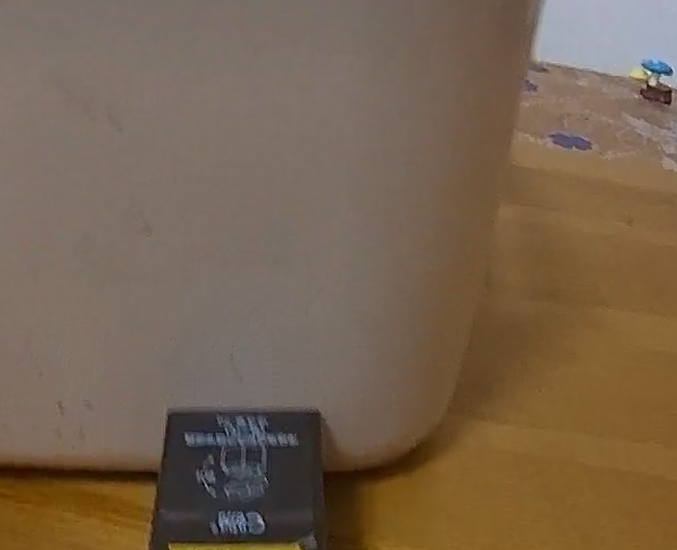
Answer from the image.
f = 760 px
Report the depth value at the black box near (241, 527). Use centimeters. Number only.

13.0

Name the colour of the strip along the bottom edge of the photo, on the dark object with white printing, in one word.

Yellow

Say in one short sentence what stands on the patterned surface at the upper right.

A small mushroom-shaped figure with a blue cap stands on the patterned surface.

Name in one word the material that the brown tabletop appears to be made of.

Wood

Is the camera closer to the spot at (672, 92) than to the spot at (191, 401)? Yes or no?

No

